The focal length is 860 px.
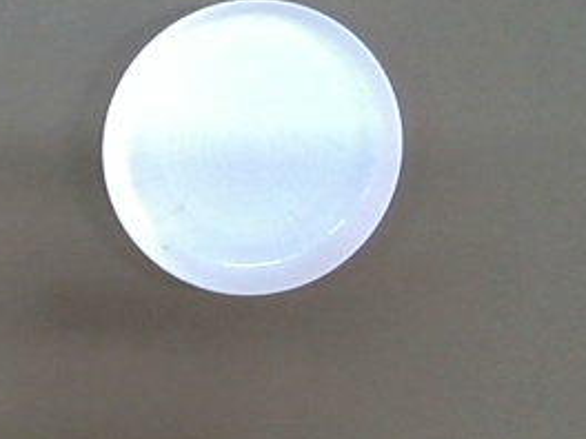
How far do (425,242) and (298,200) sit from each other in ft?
0.298

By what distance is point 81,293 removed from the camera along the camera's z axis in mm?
559

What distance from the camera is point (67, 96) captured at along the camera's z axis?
52.6cm

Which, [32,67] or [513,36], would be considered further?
[513,36]

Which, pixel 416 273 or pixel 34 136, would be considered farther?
pixel 416 273

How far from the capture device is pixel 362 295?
59.2 centimetres

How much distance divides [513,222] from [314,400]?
17.9 centimetres

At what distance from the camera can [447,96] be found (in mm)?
567

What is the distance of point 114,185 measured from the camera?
20.92 inches

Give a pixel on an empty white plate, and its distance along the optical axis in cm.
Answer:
[254,149], 55.2 cm

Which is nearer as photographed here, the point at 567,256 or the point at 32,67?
the point at 32,67

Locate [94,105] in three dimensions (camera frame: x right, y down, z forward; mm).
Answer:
(-125, -72, 531)

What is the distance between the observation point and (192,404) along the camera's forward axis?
1.942 ft

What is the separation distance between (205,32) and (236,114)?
55mm

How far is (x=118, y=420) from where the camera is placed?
58.6 centimetres

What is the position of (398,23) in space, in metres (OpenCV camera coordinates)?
(0.063, -0.121, 0.551)

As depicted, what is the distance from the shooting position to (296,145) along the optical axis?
0.555 metres

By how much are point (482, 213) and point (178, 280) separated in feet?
0.669
